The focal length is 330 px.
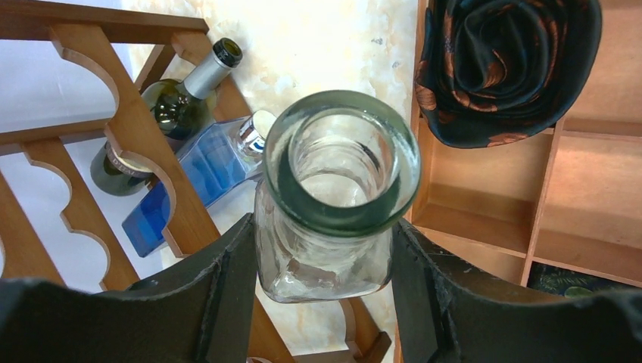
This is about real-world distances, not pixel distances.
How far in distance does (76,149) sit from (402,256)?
49.8 cm

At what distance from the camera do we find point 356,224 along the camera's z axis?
0.330 feet

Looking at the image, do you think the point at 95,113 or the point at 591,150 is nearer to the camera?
the point at 591,150

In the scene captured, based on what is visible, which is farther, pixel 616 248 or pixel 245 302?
pixel 616 248

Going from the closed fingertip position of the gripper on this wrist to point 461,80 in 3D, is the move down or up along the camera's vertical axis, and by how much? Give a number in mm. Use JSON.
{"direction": "up", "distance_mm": 81}

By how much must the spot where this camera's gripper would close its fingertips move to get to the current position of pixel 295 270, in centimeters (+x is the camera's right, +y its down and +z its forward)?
(-1.2, 1.5, -2.2)

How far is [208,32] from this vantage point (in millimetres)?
377

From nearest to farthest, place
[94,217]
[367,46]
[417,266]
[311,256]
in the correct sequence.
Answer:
1. [417,266]
2. [311,256]
3. [367,46]
4. [94,217]

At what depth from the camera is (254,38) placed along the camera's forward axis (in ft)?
1.130

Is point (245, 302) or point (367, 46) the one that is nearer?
point (245, 302)

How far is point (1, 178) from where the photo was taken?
0.200m

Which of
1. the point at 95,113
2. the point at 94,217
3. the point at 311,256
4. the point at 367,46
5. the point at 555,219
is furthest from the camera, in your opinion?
the point at 95,113

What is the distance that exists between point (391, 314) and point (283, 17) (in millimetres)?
330

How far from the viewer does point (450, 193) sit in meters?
0.277

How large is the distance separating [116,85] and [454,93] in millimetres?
269

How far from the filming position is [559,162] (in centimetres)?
22.9

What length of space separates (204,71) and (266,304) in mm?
329

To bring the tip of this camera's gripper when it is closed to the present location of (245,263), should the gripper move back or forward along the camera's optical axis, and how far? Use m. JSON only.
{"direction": "back", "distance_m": 0.041}

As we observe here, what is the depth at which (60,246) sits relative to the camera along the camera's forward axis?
488 mm

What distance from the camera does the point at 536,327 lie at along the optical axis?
47mm

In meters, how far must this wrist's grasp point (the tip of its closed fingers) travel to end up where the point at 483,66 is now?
0.134

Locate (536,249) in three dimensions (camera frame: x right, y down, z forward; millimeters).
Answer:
(144, 46, 222)

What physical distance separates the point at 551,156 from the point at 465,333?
0.176 metres

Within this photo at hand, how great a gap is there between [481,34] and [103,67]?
0.960 feet

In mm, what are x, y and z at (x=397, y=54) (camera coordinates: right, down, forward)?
(59, -105, 270)

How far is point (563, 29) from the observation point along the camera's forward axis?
0.535ft

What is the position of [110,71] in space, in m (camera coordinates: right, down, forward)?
(-0.185, -0.094, 0.277)
